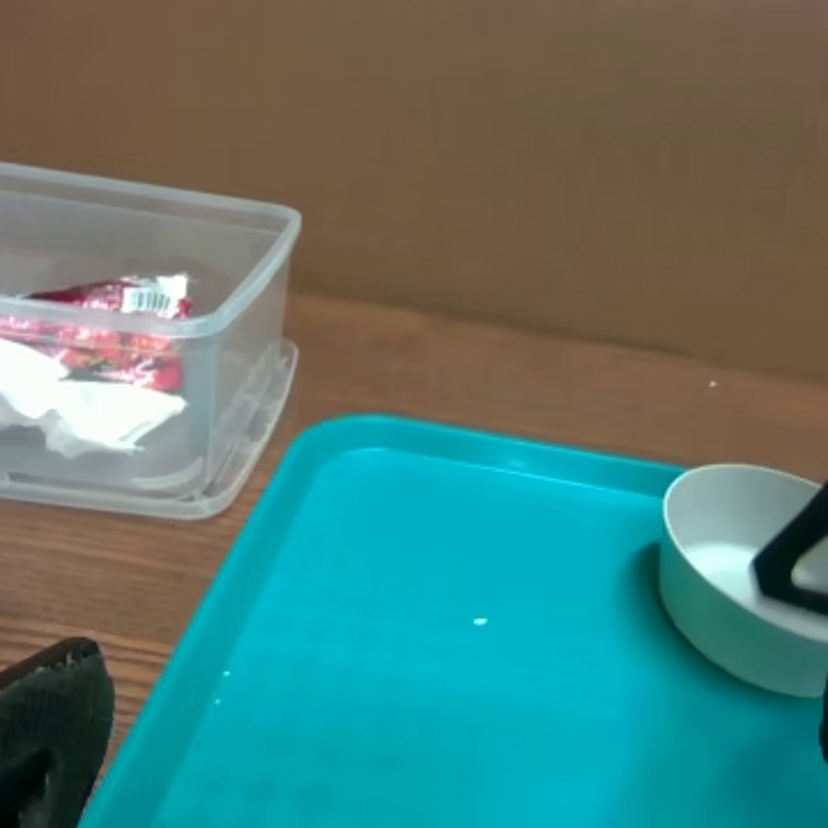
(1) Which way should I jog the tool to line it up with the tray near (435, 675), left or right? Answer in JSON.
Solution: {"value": "left"}
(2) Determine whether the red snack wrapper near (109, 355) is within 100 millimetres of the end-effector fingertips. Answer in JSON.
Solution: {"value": false}
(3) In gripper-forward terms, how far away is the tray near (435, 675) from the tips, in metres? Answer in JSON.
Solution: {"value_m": 0.15}
